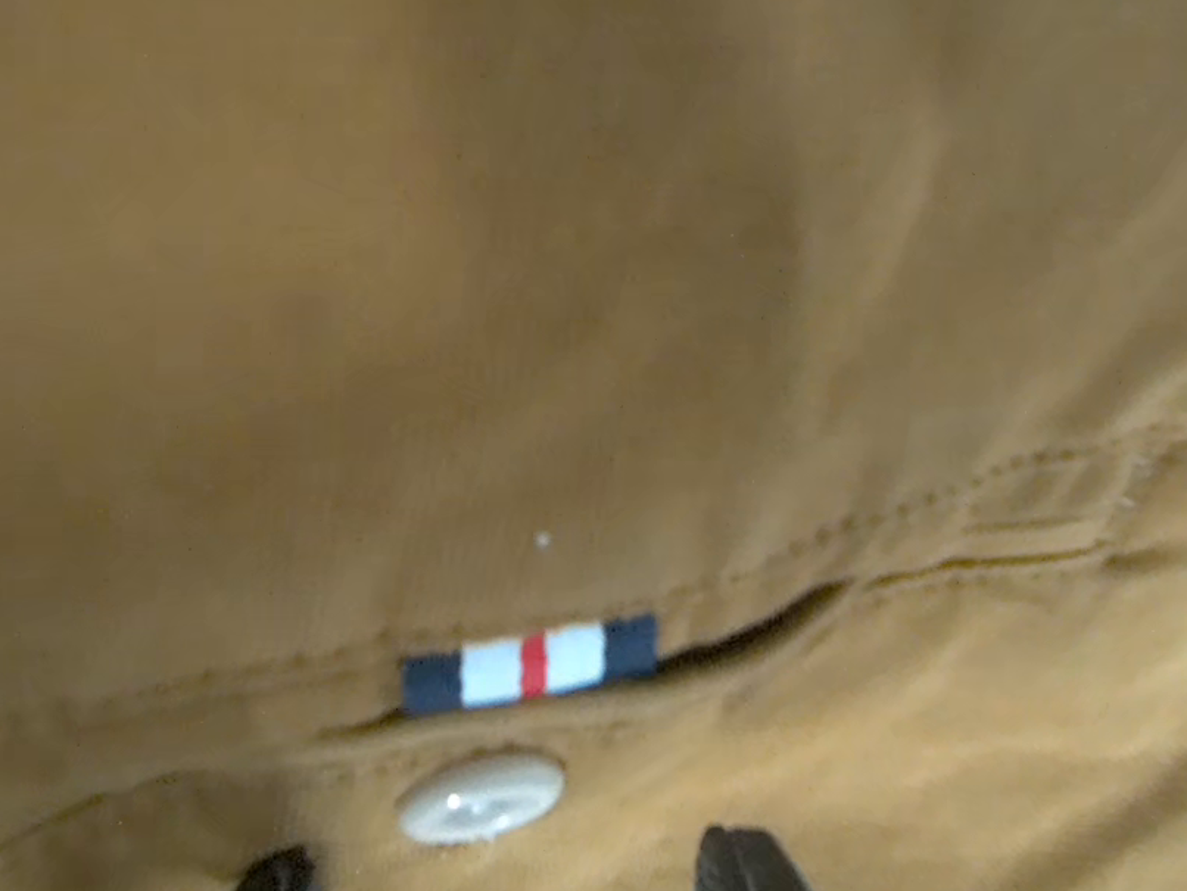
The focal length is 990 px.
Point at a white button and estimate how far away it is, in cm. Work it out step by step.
Pixel: (491, 796)
Endpoints: (401, 826), (563, 772)
Size in the image = √((563 - 401)² + (826 - 772)²) = 171 px
True size ≈ 1.7 cm
Depth = focal length × true size / size in the image = 990 × 1.7 / 171 = 9.8 cm
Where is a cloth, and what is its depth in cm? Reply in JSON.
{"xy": [127, 83], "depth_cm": 6.3}
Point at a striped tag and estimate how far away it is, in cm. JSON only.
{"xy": [589, 654], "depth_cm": 10.0}
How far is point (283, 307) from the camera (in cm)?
7.5
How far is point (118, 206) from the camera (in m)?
0.066
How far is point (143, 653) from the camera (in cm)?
7.9
